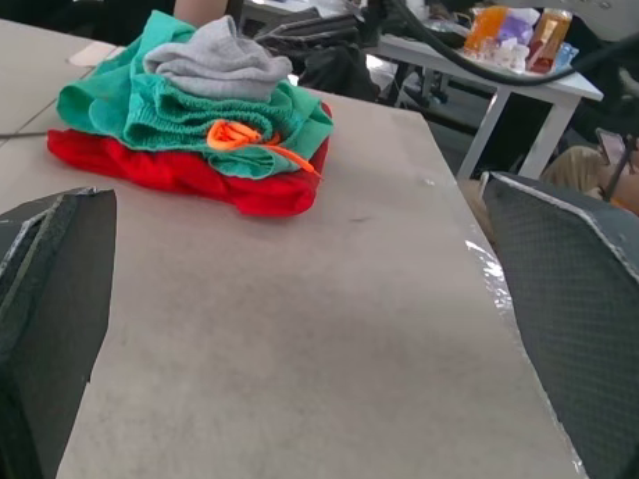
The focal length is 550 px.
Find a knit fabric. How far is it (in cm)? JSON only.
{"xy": [128, 104], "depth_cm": 39.3}
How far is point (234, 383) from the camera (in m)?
0.24
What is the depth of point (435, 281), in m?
0.34
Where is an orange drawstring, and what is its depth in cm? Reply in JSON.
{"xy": [228, 136], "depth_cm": 35.2}
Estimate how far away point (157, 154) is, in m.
0.37
